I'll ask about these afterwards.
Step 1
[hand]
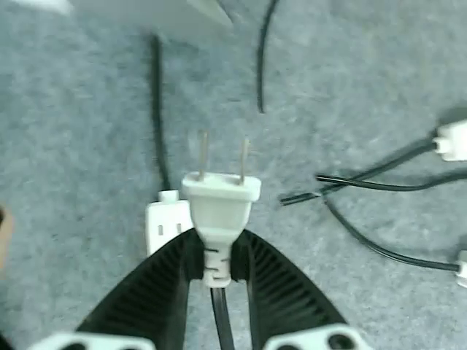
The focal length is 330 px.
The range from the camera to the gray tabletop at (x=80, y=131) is twenty-two centimetres.
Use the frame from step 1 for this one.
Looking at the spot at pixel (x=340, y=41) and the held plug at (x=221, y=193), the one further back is the spot at pixel (x=340, y=41).
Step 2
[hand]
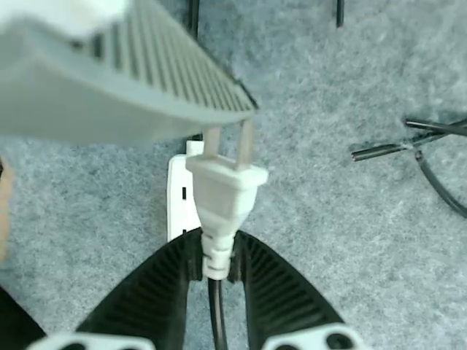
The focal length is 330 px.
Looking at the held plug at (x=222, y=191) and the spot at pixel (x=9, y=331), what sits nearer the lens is the held plug at (x=222, y=191).
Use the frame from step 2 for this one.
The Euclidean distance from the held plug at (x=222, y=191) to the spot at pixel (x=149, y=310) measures four centimetres.
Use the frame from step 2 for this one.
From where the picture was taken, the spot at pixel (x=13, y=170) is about seventeen centimetres away.
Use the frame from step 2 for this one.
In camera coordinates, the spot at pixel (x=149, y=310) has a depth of nine centimetres.
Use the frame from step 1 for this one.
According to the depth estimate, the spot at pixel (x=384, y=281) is twenty-five centimetres from the camera.
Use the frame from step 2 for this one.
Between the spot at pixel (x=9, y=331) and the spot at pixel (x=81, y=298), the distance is four centimetres.
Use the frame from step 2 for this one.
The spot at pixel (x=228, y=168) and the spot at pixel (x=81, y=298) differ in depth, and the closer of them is the spot at pixel (x=228, y=168).
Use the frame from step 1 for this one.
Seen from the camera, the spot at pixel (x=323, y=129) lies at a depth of twenty-five centimetres.
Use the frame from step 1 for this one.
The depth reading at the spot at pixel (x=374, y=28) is twenty-five centimetres.
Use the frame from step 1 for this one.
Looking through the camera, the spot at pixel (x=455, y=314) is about twenty-seven centimetres away.
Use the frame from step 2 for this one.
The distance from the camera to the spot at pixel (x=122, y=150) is seventeen centimetres.
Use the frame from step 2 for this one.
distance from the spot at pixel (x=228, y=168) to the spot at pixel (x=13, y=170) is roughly fourteen centimetres
